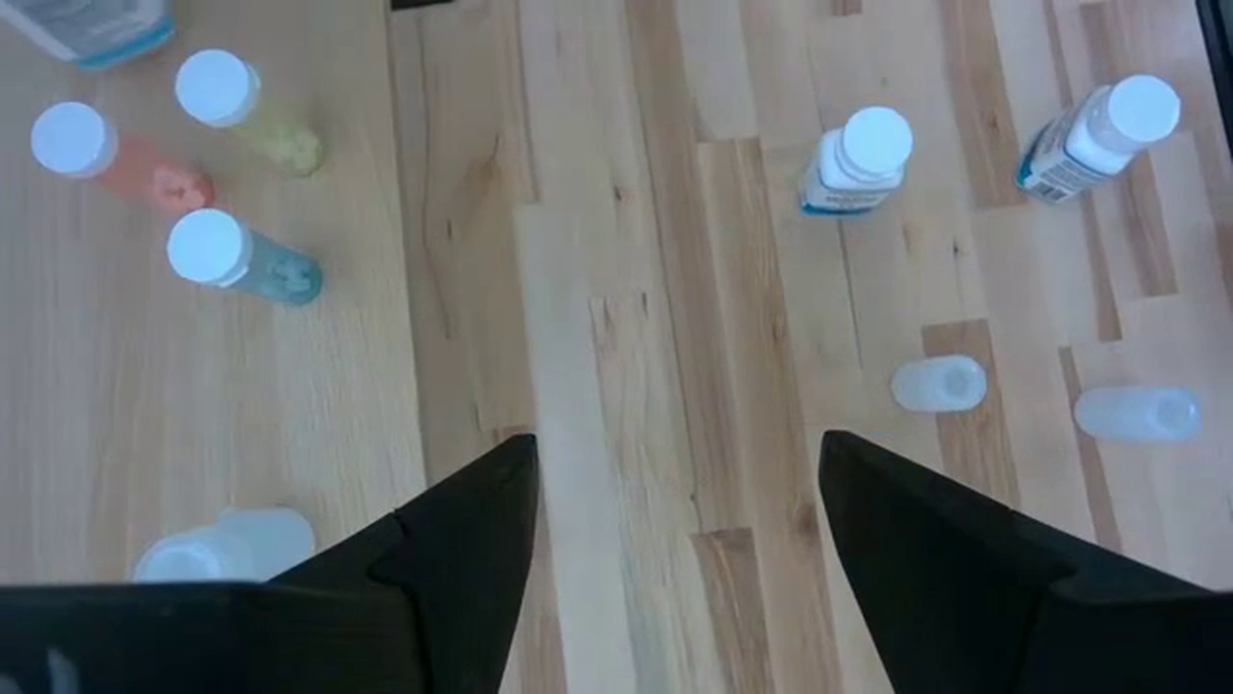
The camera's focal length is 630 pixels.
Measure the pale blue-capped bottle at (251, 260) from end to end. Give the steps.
Real span: about 6.3 cm
Endpoints: (170, 234), (322, 284)
Span in the image = sqrt((322 - 170)^2 + (284 - 234)^2) = 160 px
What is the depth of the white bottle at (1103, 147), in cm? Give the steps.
Real span: about 4.7 cm
Endpoints: (1075, 107), (1120, 172)
Span in the image = sqrt((1120 - 1075)^2 + (172 - 107)^2) = 79 px
Depth = focal length * real span / span in the image = 630 * 4.7 / 79 = 37.5 cm
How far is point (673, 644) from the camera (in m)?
0.401
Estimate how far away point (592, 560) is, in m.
0.407
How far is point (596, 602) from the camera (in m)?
0.404
